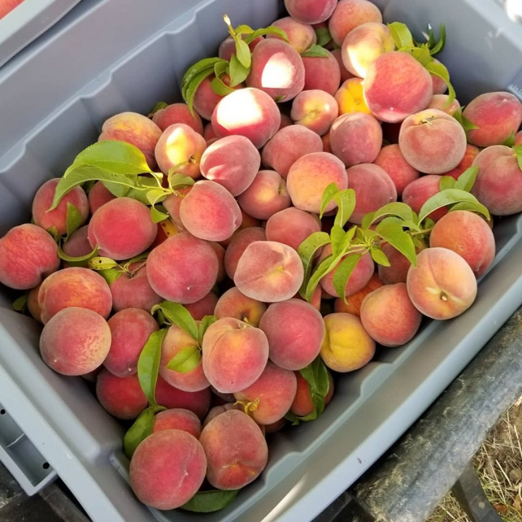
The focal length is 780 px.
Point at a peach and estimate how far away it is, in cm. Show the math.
Location: (162, 470)
Endpoints: (143, 502), (192, 435)
Apparent span = sqrt((192 - 143)**2 + (502 - 435)**2) = 83 px
Actual span ~ 7.2 cm
Depth = focal length * actual span / apparent span = 780 * 7.2 / 83 = 67.7 cm
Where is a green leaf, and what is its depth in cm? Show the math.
Location: (150, 364)
Endpoints: (149, 403), (156, 330)
Apparent span = sqrt((156 - 149)**2 + (403 - 330)**2) = 73 px
Actual span ~ 6.9 cm
Depth = focal length * actual span / apparent span = 780 * 6.9 / 73 = 73.7 cm
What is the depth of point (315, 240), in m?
0.742
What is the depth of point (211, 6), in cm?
84.4
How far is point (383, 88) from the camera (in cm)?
80.6
